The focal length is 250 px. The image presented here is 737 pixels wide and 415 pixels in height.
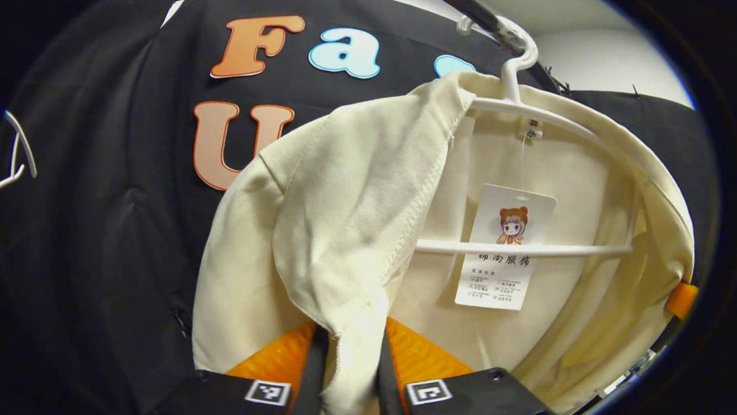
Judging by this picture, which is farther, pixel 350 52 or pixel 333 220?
pixel 350 52

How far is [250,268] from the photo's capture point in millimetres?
134

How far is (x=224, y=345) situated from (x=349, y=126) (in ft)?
0.59

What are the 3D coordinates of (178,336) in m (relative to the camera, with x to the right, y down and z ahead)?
(-0.754, 0.605, 0.620)

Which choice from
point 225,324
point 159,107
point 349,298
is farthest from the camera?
point 159,107

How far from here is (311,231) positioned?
0.370 ft

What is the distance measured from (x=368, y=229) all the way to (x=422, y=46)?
0.90 m

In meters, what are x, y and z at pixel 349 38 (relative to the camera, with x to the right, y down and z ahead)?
(-0.050, -0.647, 0.632)

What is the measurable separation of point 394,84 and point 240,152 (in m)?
0.54

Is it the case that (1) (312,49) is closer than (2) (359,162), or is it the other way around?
(2) (359,162)

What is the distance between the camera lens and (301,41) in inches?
23.37

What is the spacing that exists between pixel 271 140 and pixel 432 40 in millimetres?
713

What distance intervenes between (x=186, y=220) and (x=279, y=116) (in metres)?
0.52

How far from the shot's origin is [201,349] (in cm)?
12.0

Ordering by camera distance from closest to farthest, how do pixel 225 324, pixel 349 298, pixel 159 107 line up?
pixel 349 298 < pixel 225 324 < pixel 159 107

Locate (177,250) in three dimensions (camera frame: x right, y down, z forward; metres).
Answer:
(-0.724, 0.187, 0.704)

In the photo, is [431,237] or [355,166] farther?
[431,237]

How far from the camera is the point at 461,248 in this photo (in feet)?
0.47

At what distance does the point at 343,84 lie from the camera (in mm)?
654

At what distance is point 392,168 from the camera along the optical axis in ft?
0.36

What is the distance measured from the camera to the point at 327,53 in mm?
621

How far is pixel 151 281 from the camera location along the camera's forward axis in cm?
56.5
